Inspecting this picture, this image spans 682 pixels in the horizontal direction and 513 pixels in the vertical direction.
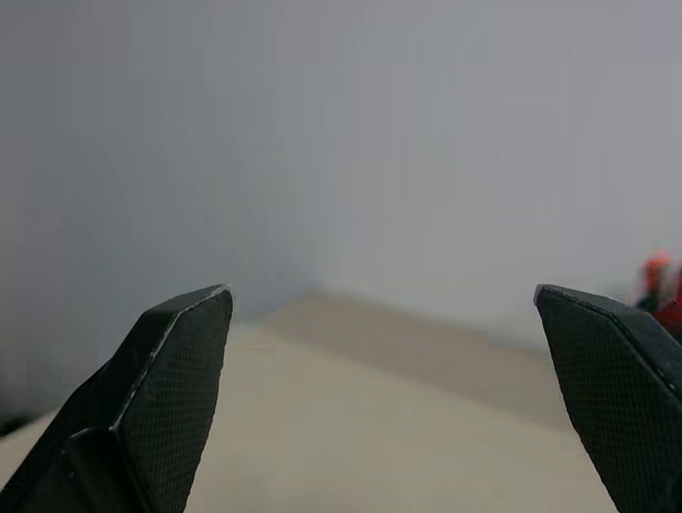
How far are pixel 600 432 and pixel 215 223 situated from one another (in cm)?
77.6

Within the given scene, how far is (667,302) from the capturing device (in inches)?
16.32

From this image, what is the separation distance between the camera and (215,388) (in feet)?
0.297

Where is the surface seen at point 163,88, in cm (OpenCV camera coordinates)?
(-31.9, -30.2, 78.3)

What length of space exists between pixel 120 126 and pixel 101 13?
0.202 meters

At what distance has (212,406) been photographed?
8.8cm

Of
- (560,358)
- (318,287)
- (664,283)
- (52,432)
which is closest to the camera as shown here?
(52,432)

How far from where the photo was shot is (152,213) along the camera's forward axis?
84.8cm

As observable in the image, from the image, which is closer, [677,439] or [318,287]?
[677,439]

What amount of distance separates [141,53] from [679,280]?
2.881 feet

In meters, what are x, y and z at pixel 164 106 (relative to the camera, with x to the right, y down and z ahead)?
(-0.319, -0.272, 0.789)

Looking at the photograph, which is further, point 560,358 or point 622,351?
point 560,358

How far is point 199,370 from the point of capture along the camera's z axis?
81 mm

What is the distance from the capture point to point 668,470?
0.193 ft

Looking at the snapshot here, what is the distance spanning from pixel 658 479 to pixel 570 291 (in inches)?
1.54

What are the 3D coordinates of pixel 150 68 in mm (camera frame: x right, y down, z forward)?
(-345, -340, 787)

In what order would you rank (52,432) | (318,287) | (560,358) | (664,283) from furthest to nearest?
(318,287)
(664,283)
(560,358)
(52,432)

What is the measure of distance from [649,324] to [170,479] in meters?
0.081

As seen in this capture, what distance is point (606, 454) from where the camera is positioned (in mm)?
73

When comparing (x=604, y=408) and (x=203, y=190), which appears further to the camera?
(x=203, y=190)

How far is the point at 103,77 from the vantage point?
83.2cm

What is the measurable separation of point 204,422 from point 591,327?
0.074m

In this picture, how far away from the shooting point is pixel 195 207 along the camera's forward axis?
0.804 metres
